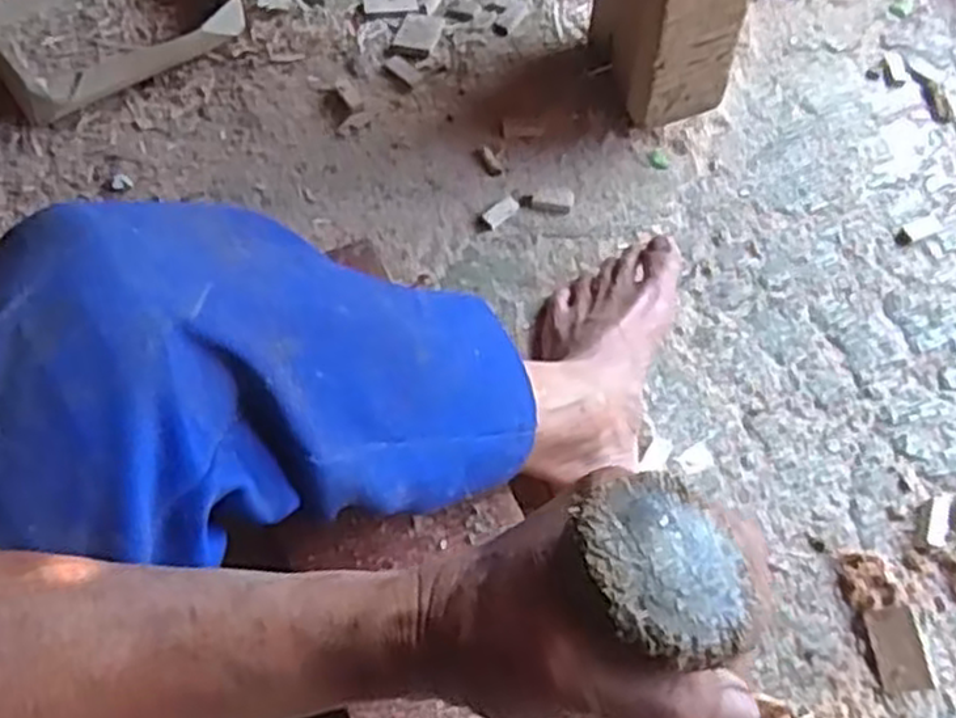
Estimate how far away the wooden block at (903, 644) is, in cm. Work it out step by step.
Edges: (887, 606), (909, 694)
Physical size ≈ 6.1 cm
Apparent size = √((909 − 887)² + (694 − 606)²) = 91 px
Focal length ≈ 940 px
Depth = focal length × physical size / apparent size = 940 × 6.1 / 91 = 63.0 cm
